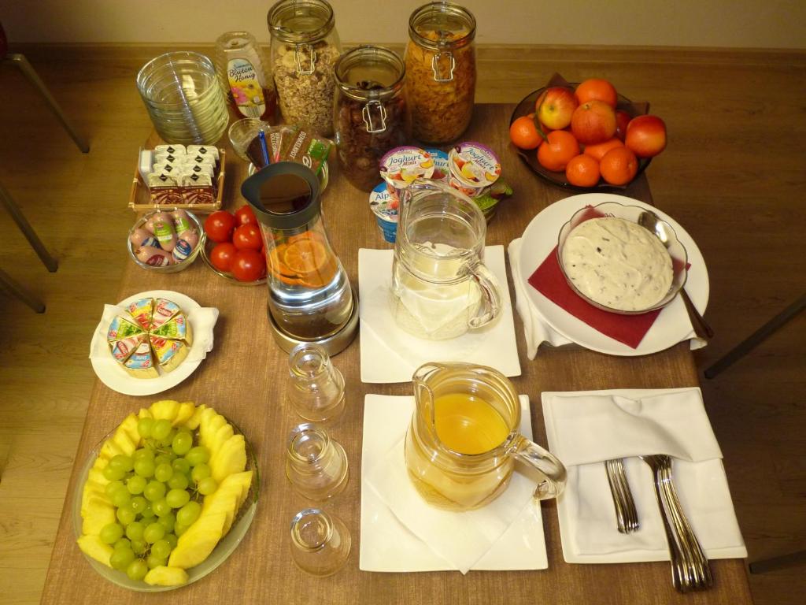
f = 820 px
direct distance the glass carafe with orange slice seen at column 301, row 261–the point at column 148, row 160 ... 39 cm
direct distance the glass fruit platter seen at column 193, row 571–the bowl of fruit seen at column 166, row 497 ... 9 cm
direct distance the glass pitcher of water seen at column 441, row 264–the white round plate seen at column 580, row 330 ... 24 cm
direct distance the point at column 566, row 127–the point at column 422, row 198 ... 37 cm
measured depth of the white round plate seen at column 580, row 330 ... 115 cm
